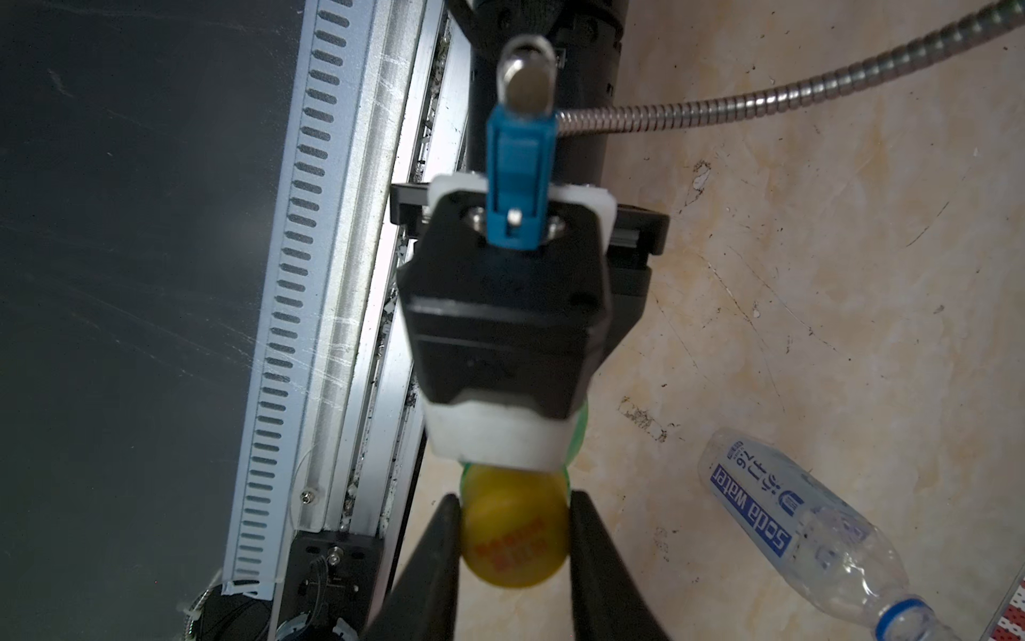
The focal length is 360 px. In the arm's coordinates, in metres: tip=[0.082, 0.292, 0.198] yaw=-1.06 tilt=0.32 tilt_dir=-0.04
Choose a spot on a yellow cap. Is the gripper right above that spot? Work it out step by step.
Yellow cap: pixel (514, 501)
Spot straight below the gripper: (518, 520)
Gap right in the image: about -0.003 m
Gap up in the image: about 0.012 m
Image right, in the arm's axes = (cos(yaw), sin(yaw)) = (cos(-1.06), sin(-1.06)) = (0.489, -0.872)
Image up, in the arm's axes = (-sin(yaw), cos(yaw)) = (0.872, 0.489)
Move = gap right * image right + gap up * image up = -0.003 * (0.489, -0.872) + 0.012 * (0.872, 0.489) = (0.009, 0.008) m
Target = tip + move = (0.082, 0.292) + (0.009, 0.008) = (0.091, 0.300) m
Distance to move = sqrt(0.009^2 + 0.008^2) = 0.012 m
Lined up (within 0.02 m)? 0.012 < 0.02, so yes
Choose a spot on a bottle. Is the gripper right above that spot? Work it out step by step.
Bottle: pixel (830, 553)
Spot straight below the gripper: (518, 520)
Gap right in the image: about 0.203 m
Gap up in the image: about -0.104 m
Image right, in the arm's axes = (cos(yaw), sin(yaw)) = (cos(-1.06), sin(-1.06)) = (0.489, -0.872)
Image up, in the arm's axes = (-sin(yaw), cos(yaw)) = (0.872, 0.489)
Move = gap right * image right + gap up * image up = 0.203 * (0.489, -0.872) + (-0.104) * (0.872, 0.489) = (0.009, -0.228) m
Target = tip + move = (0.082, 0.292) + (0.009, -0.228) = (0.091, 0.064) m
Distance to move = sqrt(0.009^2 + (-0.228)^2) = 0.228 m
Lined up (within 0.02 m)? 0.228 >= 0.02, so no
